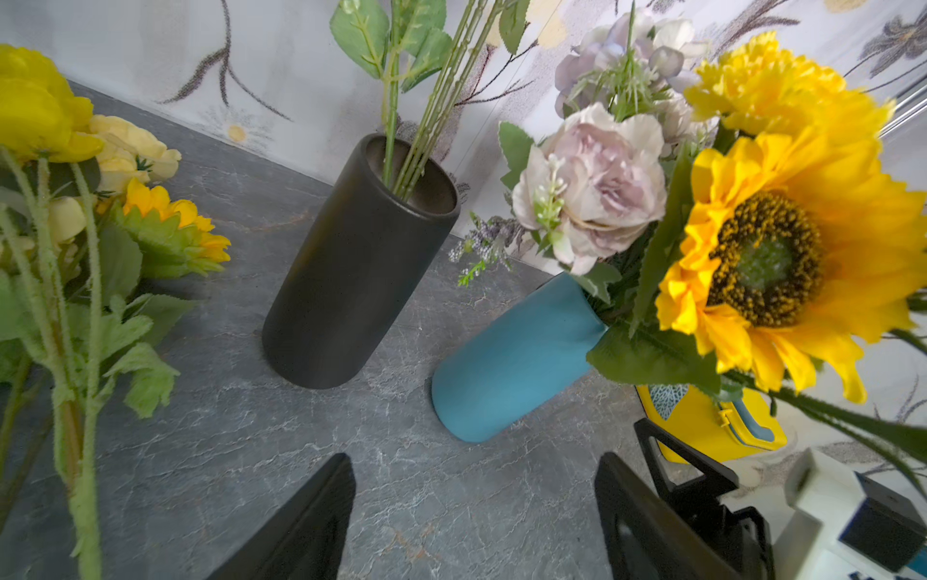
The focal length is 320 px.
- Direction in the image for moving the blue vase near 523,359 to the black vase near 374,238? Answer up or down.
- Up
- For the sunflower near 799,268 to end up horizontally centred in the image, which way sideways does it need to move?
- Left
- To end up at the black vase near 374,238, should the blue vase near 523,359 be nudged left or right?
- Left
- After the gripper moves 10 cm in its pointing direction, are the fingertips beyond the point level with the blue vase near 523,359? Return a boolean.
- False
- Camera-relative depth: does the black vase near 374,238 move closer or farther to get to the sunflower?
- Closer
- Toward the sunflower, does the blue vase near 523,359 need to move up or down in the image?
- Up
